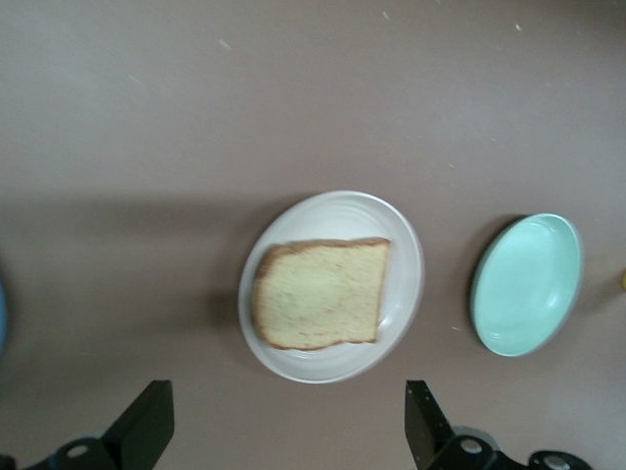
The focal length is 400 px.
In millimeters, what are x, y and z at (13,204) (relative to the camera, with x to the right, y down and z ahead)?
(-216, -22, 283)

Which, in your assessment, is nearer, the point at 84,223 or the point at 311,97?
the point at 84,223

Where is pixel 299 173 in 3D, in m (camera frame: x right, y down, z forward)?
(-0.013, -0.058, 0.371)

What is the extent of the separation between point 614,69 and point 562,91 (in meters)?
0.10

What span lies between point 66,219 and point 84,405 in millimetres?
162

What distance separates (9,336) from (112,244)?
0.330 feet

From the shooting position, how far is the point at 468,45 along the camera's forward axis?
0.42 metres

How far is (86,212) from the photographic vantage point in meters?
0.30

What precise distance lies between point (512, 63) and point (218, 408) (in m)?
0.49

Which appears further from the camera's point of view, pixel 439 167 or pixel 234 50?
pixel 439 167

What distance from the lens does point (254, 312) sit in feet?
1.18

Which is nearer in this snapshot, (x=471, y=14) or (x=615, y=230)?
(x=471, y=14)

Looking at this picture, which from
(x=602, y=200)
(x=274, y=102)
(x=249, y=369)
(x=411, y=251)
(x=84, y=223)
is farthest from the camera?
(x=602, y=200)

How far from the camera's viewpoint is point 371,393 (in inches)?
18.52

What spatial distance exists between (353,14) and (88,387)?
0.40 metres

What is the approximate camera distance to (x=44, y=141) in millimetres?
283

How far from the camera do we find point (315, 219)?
380 millimetres

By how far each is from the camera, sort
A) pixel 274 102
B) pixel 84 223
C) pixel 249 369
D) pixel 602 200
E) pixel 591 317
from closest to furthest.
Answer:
pixel 84 223 < pixel 274 102 < pixel 249 369 < pixel 602 200 < pixel 591 317

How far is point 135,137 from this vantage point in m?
0.31

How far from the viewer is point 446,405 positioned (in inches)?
21.05

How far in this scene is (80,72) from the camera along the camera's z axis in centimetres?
28.3

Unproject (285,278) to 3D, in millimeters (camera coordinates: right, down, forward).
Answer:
(-26, 40, 368)

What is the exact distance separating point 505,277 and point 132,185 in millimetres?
458
